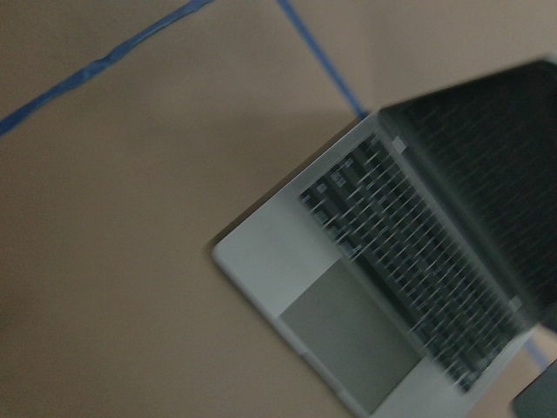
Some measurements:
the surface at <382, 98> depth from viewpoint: 40.1 centimetres
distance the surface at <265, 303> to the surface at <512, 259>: 25.4 centimetres
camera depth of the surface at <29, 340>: 30.5 centimetres
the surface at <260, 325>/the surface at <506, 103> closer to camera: the surface at <506, 103>
